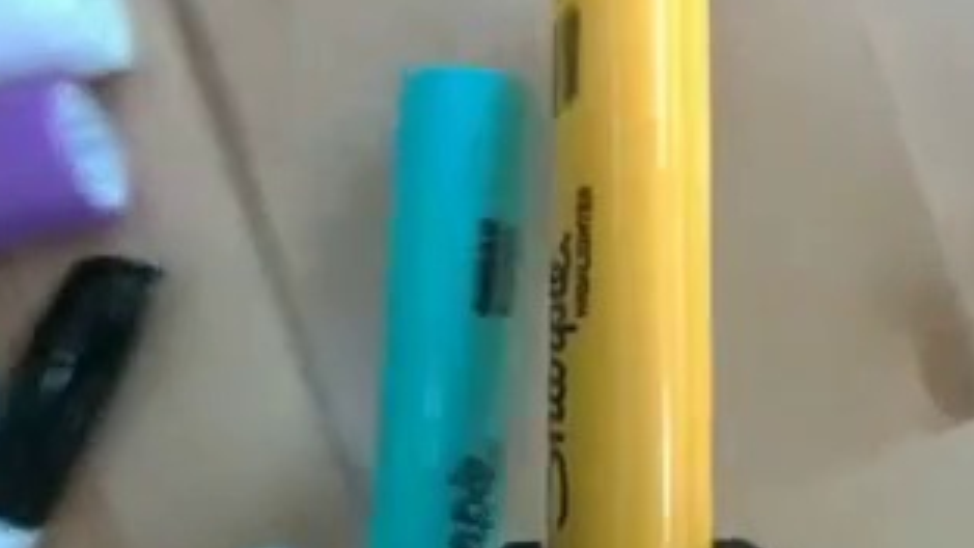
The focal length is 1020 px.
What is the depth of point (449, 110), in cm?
12.0
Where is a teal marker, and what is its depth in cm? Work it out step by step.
Position in the image: (465, 104)
Endpoints: (384, 366), (505, 374)
Span in pixels = sqrt((505 - 384)^2 + (374 - 366)^2) = 121 px
Actual span ≈ 1.4 cm
Distance from the camera = focal length * actual span / span in pixels = 1020 * 1.4 / 121 = 11.8 cm
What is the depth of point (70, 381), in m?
0.129
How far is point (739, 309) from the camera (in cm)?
13.8
